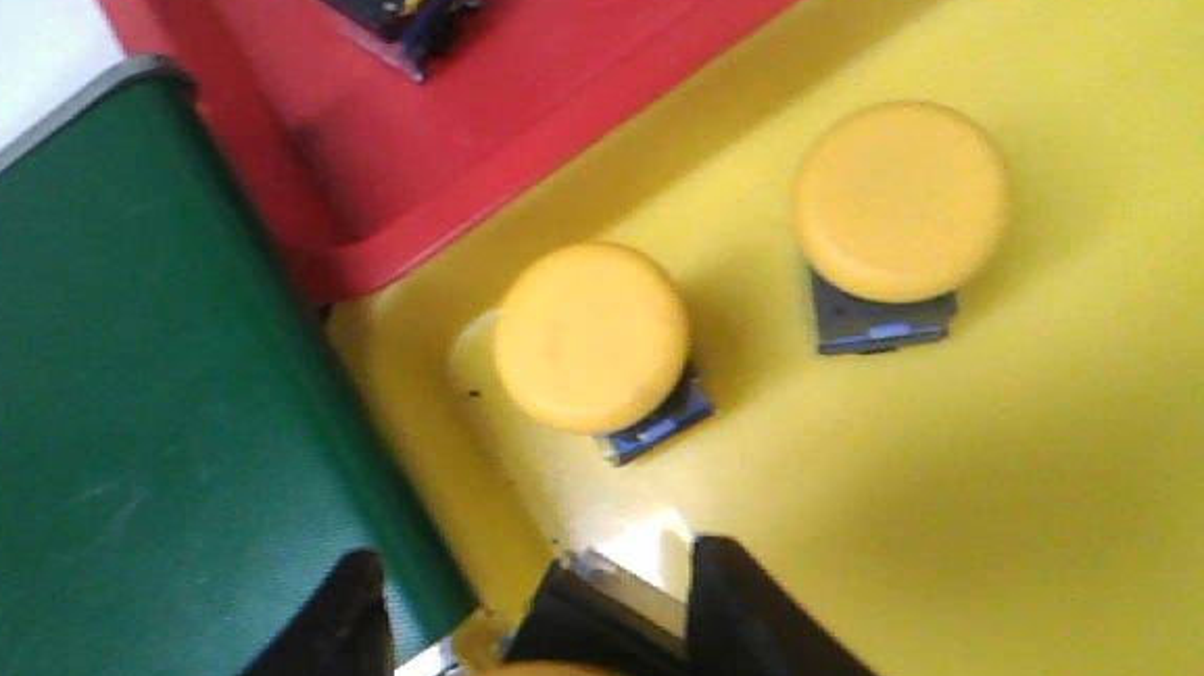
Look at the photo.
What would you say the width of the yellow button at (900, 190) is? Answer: About 3.6 cm across.
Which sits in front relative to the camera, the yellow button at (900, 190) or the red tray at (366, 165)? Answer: The yellow button is closer.
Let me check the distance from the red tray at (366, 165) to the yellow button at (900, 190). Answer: About 16.5 cm apart.
